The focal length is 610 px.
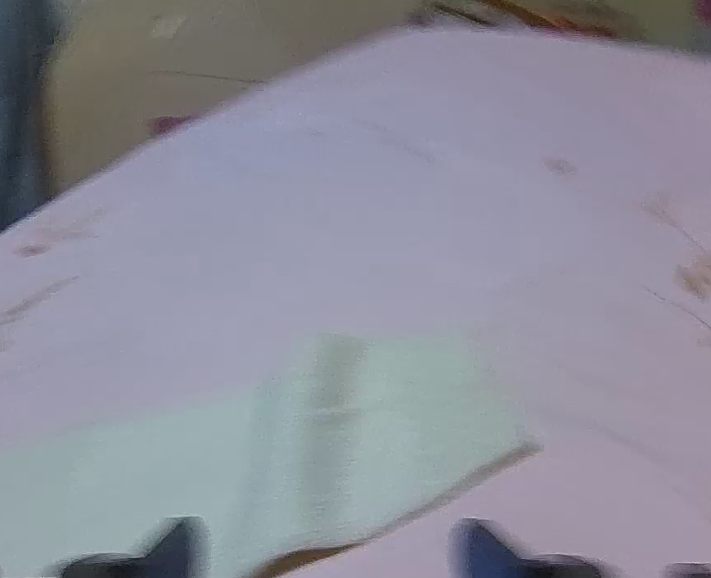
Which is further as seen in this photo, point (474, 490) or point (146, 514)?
point (146, 514)

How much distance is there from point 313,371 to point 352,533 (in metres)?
0.080

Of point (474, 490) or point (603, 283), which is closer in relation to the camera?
point (474, 490)

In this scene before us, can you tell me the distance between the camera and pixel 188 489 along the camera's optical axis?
0.678 feet

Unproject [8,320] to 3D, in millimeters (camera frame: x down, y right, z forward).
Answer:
(14, -238, 371)

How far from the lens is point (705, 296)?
21.8 cm

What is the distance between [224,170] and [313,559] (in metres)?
0.351

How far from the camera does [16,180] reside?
1354 millimetres

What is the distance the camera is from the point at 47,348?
324 millimetres

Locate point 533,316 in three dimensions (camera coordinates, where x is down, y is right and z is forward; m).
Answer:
(0.010, 0.070, 0.235)

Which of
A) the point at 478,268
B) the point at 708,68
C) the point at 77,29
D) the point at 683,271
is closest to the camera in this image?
the point at 683,271

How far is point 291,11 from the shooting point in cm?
164.4

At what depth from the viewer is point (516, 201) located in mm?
308

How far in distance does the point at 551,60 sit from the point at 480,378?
36.7 centimetres

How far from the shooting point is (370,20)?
178.0 centimetres

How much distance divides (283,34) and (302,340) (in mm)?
1601

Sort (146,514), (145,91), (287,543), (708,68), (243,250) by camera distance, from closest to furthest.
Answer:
1. (287,543)
2. (146,514)
3. (243,250)
4. (708,68)
5. (145,91)

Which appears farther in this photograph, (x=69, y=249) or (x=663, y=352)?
(x=69, y=249)

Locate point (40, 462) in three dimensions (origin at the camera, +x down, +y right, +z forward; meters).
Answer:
(0.075, -0.144, 0.242)

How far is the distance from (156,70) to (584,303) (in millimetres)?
1534

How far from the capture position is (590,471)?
0.562ft

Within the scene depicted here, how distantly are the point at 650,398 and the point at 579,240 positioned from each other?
0.100 metres

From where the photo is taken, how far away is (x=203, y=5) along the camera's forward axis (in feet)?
4.942
